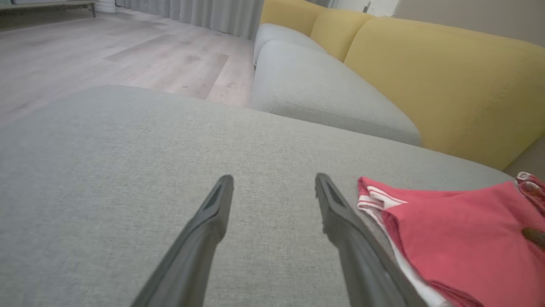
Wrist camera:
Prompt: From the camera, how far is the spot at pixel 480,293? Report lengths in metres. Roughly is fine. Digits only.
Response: 0.17

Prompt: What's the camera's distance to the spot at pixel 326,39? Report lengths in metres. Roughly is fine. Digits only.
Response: 1.92

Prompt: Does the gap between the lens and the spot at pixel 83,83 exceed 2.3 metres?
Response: No.

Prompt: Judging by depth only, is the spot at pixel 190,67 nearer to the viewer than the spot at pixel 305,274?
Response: No.

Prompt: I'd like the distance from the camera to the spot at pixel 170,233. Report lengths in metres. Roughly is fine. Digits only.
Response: 0.17

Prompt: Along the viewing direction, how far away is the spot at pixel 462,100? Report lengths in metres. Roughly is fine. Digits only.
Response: 0.63

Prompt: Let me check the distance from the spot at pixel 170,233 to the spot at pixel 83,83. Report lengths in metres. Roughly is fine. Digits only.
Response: 1.33

